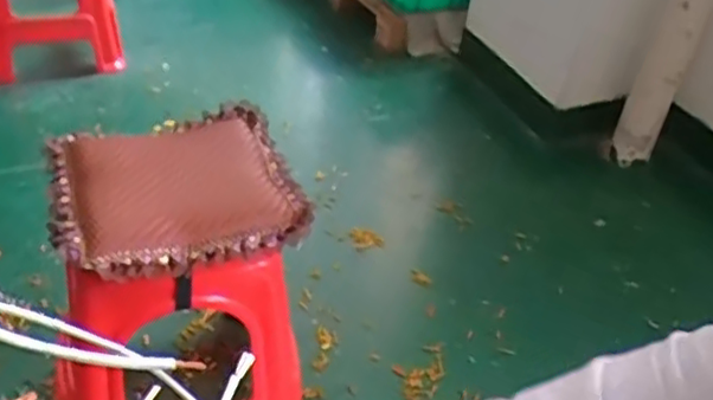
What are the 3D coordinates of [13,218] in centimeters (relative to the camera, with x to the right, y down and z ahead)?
(-78.6, 4.2, 172.5)

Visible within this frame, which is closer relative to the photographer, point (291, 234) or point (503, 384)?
point (291, 234)

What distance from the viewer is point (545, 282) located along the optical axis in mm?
1702

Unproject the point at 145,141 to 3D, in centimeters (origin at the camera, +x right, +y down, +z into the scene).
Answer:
(-31.4, -8.7, 111.7)

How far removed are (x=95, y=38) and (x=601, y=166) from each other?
4.751 ft

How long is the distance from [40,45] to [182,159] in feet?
4.075

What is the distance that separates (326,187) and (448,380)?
70.2 cm

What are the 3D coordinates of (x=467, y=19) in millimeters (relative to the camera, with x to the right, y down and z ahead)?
(347, -565, 2354)

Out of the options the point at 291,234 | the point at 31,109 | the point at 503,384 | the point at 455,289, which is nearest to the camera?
the point at 291,234

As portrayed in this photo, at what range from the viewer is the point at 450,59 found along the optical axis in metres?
2.383

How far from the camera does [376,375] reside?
4.689 feet

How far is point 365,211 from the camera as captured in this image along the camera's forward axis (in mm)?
1930

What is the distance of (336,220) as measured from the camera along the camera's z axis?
5.856 feet

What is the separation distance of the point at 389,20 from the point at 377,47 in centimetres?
9.5

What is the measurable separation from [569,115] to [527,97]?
12.6 cm

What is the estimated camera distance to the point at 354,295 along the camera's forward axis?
1579 millimetres

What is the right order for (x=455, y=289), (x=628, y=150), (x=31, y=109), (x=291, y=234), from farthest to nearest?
(x=628, y=150) > (x=31, y=109) > (x=455, y=289) > (x=291, y=234)

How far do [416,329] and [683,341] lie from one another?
1.207 meters

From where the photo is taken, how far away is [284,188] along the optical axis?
3.546 feet

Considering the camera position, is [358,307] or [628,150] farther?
[628,150]

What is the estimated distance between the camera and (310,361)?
1.435 metres

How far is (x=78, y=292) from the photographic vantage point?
98.1 cm

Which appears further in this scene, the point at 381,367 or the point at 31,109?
the point at 31,109
